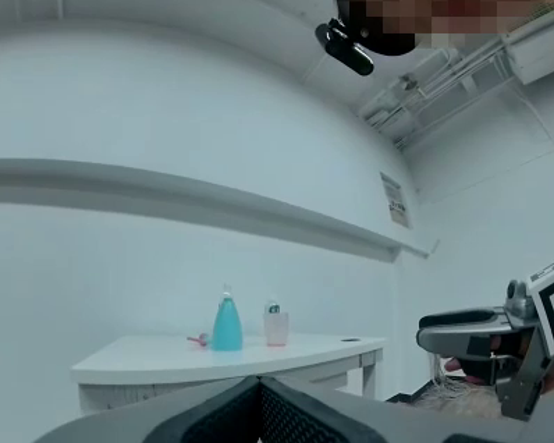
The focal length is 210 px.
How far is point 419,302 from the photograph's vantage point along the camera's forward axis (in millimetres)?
1903

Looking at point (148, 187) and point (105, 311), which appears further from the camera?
point (148, 187)

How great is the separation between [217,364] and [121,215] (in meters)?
0.867

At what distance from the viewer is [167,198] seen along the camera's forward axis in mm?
998

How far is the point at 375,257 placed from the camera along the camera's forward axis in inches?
71.38

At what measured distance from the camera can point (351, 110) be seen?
241.5 centimetres

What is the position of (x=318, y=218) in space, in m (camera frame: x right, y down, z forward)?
(0.271, -0.027, 1.402)

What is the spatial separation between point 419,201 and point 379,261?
1.370m

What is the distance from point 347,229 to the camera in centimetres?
157.7

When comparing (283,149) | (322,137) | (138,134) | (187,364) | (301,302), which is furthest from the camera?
(322,137)

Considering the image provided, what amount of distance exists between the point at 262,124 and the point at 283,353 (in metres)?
1.360

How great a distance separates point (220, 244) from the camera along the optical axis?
1.057 metres

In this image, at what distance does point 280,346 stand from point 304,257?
845 mm

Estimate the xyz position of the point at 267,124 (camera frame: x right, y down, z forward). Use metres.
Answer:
(-0.053, -0.662, 1.426)

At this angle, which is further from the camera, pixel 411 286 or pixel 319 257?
pixel 411 286

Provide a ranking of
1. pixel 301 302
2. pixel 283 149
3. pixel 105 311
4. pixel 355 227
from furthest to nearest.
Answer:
1. pixel 355 227
2. pixel 283 149
3. pixel 301 302
4. pixel 105 311

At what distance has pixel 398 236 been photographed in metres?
1.909

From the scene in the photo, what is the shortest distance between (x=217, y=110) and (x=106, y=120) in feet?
2.048

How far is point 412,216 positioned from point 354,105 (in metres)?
1.465

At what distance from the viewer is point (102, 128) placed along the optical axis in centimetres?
79.5

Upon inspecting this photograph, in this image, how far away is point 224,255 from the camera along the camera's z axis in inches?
41.13

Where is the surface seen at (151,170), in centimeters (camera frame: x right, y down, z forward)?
(-54.9, -24.9, 85.4)

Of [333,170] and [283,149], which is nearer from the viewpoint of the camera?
[283,149]
